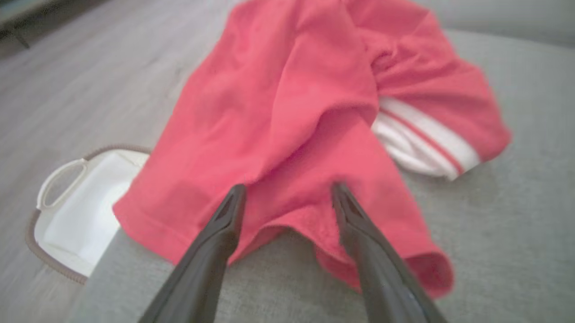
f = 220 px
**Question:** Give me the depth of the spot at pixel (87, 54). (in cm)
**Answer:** 100.4 centimetres

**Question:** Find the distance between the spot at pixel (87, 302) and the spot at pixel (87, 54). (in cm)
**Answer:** 137.6 centimetres

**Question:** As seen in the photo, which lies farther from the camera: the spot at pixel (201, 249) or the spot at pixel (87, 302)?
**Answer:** the spot at pixel (87, 302)

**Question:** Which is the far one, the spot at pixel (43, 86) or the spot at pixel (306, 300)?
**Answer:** the spot at pixel (43, 86)

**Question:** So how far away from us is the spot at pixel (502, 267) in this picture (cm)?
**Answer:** 10.2 centimetres

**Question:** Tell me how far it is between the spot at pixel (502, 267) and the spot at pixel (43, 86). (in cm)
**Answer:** 144.3 centimetres

